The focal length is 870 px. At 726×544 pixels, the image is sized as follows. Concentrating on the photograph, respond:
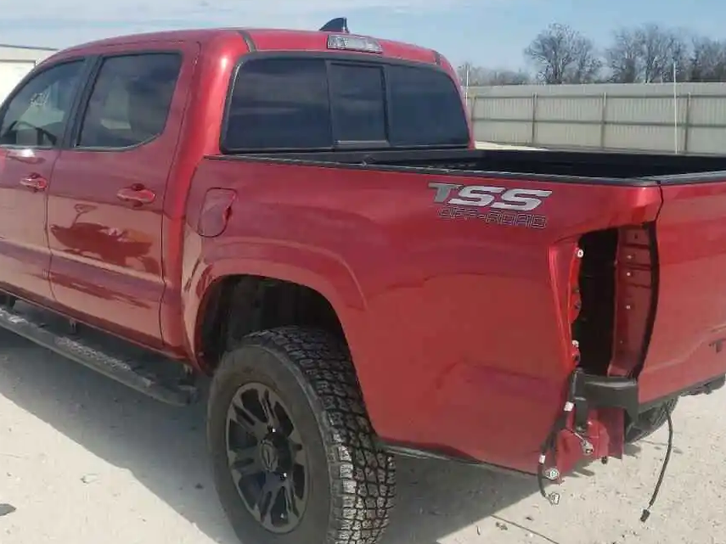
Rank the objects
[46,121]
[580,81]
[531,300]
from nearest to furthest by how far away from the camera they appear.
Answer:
[531,300], [46,121], [580,81]

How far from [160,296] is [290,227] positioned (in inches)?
37.4

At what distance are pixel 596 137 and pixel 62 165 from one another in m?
28.3

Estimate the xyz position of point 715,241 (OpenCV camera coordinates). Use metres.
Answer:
(1.06, -0.09, 2.59)

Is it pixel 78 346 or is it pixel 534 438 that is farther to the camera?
pixel 78 346

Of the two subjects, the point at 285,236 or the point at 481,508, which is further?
the point at 481,508

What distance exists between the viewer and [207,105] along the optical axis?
372cm

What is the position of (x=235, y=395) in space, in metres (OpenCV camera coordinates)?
(-0.50, 0.49, 3.45)

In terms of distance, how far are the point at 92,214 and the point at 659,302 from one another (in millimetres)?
2749

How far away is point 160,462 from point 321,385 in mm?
1621

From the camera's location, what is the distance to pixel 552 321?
2407mm

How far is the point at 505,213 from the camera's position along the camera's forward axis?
247 centimetres

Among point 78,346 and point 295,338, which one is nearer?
point 295,338

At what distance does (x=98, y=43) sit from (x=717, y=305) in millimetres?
3347

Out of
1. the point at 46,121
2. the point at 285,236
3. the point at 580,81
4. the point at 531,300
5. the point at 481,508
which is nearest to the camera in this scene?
the point at 531,300

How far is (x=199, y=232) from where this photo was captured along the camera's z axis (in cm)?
355

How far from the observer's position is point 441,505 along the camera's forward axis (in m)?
3.91

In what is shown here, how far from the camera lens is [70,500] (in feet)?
12.9

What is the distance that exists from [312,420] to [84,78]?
2.45 m

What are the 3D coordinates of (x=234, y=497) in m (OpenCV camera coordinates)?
(-0.51, 0.90, 3.51)

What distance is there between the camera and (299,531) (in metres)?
3.20

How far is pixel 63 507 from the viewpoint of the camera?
3.85 m

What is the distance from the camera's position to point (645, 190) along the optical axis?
2.31 metres
